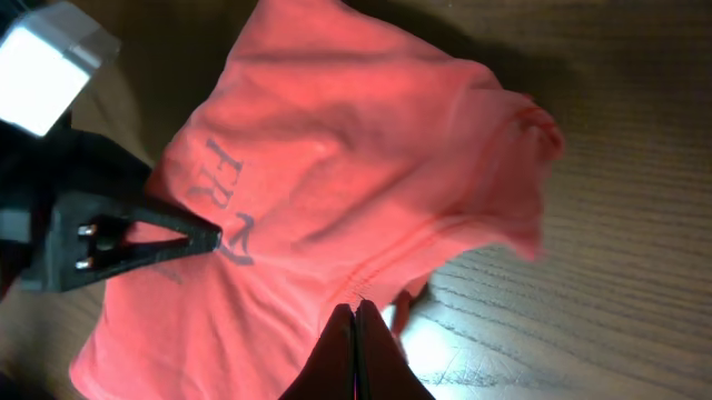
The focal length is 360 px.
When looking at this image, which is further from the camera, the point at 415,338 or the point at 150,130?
the point at 150,130

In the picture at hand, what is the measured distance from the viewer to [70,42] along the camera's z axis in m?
0.130

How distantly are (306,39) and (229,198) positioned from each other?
0.311 ft

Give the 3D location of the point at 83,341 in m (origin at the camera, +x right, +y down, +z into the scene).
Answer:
(-0.239, 0.128, 0.318)

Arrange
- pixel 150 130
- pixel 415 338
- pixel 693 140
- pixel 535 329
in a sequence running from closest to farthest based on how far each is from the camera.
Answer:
pixel 693 140, pixel 535 329, pixel 415 338, pixel 150 130

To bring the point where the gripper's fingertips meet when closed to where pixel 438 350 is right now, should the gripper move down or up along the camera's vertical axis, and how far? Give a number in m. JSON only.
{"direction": "down", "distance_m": 0.051}

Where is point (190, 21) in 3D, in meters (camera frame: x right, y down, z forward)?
(-0.110, -0.120, 0.243)

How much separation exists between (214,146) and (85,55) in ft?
0.239

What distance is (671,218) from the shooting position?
15.8cm

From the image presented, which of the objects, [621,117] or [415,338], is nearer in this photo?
[621,117]

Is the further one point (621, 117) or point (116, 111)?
point (116, 111)

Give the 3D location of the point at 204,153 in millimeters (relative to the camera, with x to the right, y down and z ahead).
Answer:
(-82, -25, 199)

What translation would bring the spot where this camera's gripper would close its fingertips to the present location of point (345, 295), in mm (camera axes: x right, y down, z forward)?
(-3, 14, 89)

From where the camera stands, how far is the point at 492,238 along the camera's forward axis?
0.154 m

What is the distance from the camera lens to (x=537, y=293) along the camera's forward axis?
18.1cm

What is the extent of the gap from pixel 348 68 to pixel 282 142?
0.051 metres

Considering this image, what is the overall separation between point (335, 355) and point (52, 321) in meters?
0.393

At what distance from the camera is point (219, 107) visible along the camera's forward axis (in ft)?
0.651

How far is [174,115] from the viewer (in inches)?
10.06

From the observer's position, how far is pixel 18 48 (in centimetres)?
12.5

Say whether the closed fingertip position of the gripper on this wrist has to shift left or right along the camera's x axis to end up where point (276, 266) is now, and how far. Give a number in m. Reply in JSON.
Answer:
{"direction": "left", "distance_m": 0.041}

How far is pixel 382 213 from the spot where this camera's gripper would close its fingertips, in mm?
81

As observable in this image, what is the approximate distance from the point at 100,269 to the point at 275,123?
117 millimetres

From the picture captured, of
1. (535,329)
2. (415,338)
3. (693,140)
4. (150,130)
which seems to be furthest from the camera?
(150,130)

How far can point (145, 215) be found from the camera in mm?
178

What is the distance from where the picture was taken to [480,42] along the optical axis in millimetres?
180

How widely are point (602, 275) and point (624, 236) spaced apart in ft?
0.068
